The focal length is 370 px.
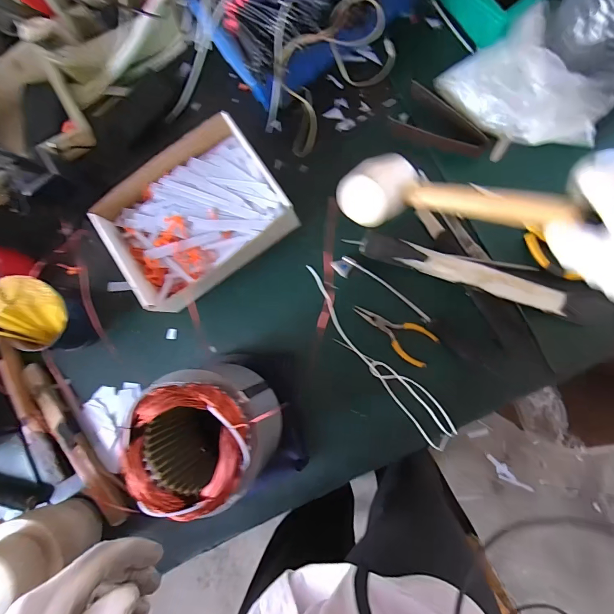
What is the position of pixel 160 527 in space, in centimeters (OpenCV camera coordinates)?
(-21.8, 32.8, 54.6)

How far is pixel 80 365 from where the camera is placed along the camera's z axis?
580mm

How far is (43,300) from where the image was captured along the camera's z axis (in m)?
0.492

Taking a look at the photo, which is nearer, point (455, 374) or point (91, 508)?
point (455, 374)

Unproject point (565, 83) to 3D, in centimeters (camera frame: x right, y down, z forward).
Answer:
(31.5, -27.2, 44.7)

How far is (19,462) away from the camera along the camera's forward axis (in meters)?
0.576

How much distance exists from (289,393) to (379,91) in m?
0.477

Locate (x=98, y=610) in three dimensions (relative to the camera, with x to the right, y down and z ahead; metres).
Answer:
(-0.138, 0.201, 0.242)

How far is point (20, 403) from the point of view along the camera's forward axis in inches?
22.69

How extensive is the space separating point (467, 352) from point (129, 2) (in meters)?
0.701

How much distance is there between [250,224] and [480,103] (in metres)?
0.355

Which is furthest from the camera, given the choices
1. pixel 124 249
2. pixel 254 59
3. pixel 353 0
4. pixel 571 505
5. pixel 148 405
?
pixel 571 505

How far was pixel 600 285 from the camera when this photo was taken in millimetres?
231

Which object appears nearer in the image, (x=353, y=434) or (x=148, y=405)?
(x=148, y=405)

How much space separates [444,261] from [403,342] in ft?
0.402

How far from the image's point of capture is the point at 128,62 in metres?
0.573

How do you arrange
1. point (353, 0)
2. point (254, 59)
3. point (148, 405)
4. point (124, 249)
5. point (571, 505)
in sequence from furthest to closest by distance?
point (571, 505), point (124, 249), point (254, 59), point (353, 0), point (148, 405)

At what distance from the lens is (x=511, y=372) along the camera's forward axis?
493mm

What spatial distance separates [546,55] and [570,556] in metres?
1.409

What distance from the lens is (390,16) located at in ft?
1.855

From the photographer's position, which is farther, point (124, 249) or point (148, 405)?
point (124, 249)

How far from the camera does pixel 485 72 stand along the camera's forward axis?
1.615 feet

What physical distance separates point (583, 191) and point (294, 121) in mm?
453
